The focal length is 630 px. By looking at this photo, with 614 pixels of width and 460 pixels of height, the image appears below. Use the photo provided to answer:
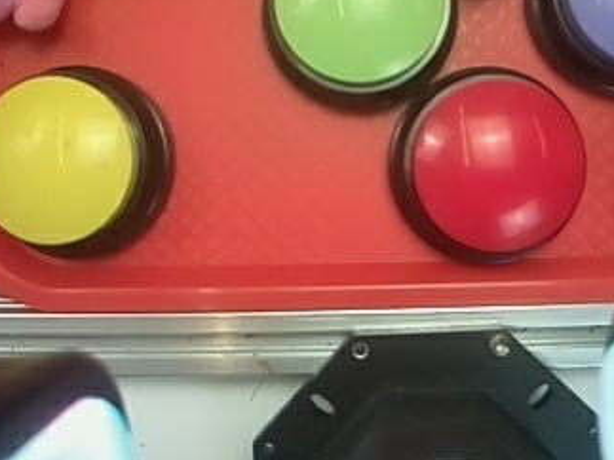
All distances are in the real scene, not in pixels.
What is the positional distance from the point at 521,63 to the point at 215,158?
0.494 feet

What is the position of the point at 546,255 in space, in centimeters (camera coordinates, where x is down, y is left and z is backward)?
(1.3, -11.1, -28.4)

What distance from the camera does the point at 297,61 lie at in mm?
267

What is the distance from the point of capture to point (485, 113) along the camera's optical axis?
25.4 cm

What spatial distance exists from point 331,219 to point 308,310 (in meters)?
0.043

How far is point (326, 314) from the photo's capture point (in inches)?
11.60

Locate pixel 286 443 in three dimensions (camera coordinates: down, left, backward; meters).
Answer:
(0.088, 0.009, -0.266)

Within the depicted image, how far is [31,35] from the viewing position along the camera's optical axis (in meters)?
0.306

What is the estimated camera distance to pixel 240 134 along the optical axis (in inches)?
11.70

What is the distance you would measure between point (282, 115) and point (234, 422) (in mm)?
148

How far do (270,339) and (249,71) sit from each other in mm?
126

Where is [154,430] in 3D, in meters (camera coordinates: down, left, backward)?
(0.096, 0.073, -0.315)

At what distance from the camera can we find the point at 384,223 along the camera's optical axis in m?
0.292

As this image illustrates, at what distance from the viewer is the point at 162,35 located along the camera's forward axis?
0.298m

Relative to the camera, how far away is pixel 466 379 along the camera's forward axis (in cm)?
26.1

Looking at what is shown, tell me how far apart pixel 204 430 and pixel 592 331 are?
7.44 inches

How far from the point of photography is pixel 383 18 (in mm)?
256

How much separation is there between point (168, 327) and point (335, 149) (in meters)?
0.115
